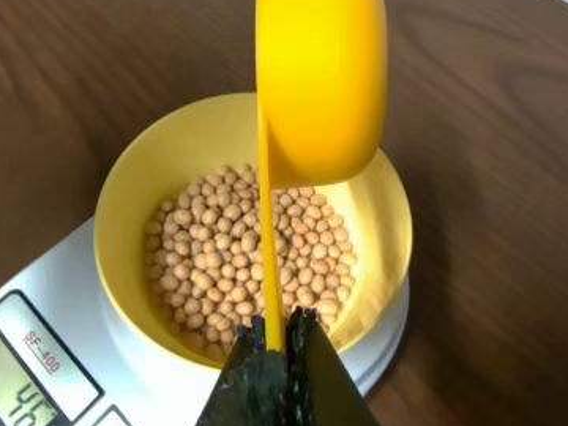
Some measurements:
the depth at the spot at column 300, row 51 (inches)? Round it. Approximately 5 inches
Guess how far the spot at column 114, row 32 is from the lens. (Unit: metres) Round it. Approximately 0.35 metres
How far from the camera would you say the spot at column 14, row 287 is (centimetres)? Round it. Approximately 24 centimetres
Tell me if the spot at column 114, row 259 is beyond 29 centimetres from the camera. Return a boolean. False
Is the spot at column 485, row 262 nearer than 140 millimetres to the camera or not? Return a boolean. False
